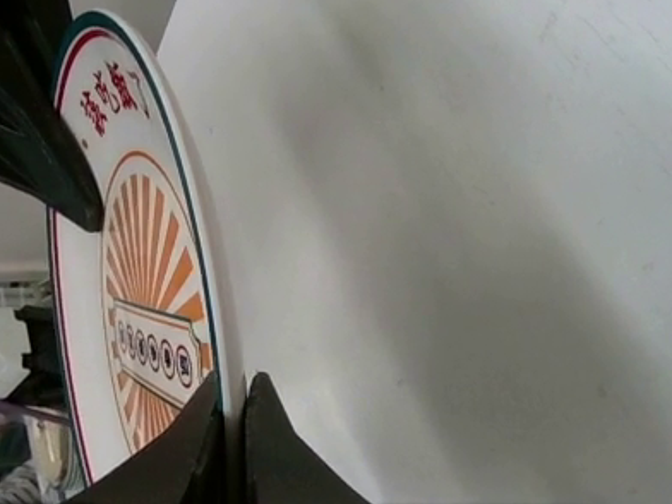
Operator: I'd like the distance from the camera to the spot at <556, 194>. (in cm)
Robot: 31.2
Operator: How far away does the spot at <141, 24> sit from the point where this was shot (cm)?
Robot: 73.8
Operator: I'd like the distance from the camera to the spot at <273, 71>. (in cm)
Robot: 50.2
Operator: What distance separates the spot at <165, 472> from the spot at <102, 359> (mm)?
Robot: 174
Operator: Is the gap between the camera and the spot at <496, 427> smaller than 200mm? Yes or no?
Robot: No
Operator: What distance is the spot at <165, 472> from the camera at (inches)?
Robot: 3.4
